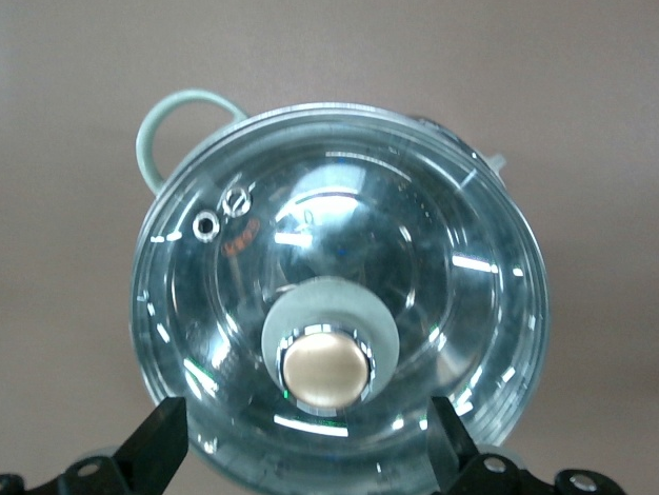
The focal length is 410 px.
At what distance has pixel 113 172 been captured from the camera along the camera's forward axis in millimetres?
358

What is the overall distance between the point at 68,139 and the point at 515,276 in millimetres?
371

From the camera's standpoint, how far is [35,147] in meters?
0.355

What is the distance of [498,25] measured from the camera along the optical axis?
32.8 centimetres

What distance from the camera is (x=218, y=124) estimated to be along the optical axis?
34.8 centimetres

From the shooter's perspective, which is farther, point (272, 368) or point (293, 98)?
point (293, 98)

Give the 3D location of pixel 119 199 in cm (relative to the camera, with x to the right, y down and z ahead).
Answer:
(-18.7, -4.2, 36.3)

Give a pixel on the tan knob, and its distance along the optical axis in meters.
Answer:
(326, 370), 0.179 meters

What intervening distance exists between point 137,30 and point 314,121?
21.8 centimetres

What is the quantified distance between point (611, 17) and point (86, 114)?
0.440 meters

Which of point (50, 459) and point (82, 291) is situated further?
point (50, 459)

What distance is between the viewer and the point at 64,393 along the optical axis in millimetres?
402

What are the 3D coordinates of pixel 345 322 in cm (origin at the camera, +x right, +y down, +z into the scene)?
(0.7, 3.4, 18.6)

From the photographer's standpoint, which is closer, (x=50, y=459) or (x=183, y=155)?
(x=183, y=155)

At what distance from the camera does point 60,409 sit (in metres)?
0.406

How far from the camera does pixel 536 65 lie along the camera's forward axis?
1.093 feet

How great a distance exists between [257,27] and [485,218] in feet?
0.788

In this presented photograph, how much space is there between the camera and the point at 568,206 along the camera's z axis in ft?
1.164
